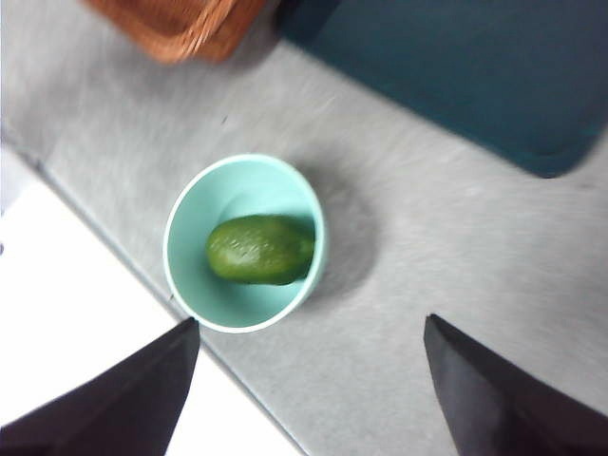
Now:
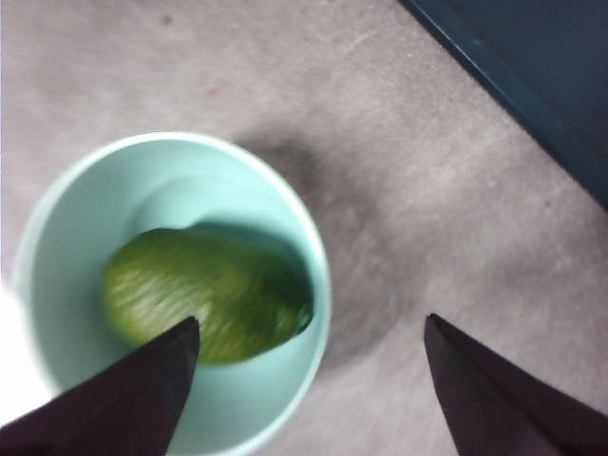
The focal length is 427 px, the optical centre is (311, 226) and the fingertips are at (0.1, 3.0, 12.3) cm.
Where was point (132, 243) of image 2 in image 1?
[219, 226]
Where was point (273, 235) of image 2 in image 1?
[298, 215]
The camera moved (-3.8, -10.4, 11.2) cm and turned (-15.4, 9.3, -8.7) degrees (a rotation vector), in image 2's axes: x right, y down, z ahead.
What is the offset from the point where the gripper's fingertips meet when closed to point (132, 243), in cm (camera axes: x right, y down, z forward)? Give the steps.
In image 1: (219, 226)
Lens distortion: small
Corrected for the turn = (219, 226) rotated by (15.4, -9.3, 8.7) degrees = (148, 84)
Parallax in y = 84 − 243 = -159 px
Pixels from centre = 84 − 226 = -142 px
Depth = (focal length × move down − pixels from centre × move ahead) / parallax = (427 × (-10.4) − (-142) × 11.2) / (-159) = (-4440.8 − (-1590.4)) / (-159) = -2850.4 / (-159) = 17.9 cm
Right of the camera = (x − centre x) × depth / focal length = (132 − 311) × 17.9 / 427 = -7.5 cm
Down from the camera = (y − centre y) × depth / focal length = (243 − 226) × 17.9 / 427 = 0.7 cm
Offset = (right, down, depth) − fingertips = (-7.5, 0.7, 17.9) − (0.1, 3.0, 12.3) = (-7.6, -2.3, 5.6) cm
Between the fingers? no
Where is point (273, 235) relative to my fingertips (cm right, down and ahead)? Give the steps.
In image 1: (298, 215)
Lens distortion: small
Corrected for the turn = (298, 215) rotated by (15.4, -9.3, 8.7) degrees = (236, 88)
Parallax in y = 88 − 235 = -147 px
Pixels from centre = 88 − 226 = -138 px
Depth = (focal length × move down − pixels from centre × move ahead) / parallax = (427 × (-10.4) − (-138) × 11.2) / (-147) = (-4440.8 − (-1545.6)) / (-147) = -2895.2 / (-147) = 19.7 cm
Right of the camera = (x − centre x) × depth / focal length = (273 − 311) × 19.7 / 427 = -1.8 cm
Down from the camera = (y − centre y) × depth / focal length = (235 − 226) × 19.7 / 427 = 0.4 cm
Offset = (right, down, depth) − fingertips = (-1.8, 0.4, 19.7) − (0.1, 3.0, 12.3) = (-1.9, -2.6, 7.4) cm
Between the fingers? no
